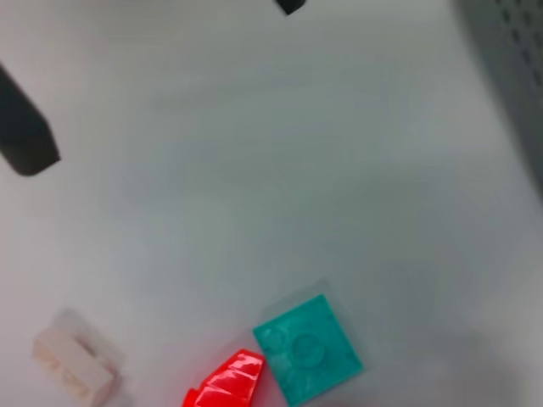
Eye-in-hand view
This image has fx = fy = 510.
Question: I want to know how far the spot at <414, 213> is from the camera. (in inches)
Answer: approx. 8.7 inches

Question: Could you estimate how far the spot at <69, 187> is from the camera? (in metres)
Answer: approx. 0.221 metres

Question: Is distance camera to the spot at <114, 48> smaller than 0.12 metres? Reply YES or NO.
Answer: NO

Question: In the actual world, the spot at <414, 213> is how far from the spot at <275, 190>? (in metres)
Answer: approx. 0.060 metres

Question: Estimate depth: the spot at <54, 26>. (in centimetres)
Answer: approx. 24.9 centimetres

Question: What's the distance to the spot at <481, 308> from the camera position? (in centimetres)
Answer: approx. 20.7 centimetres

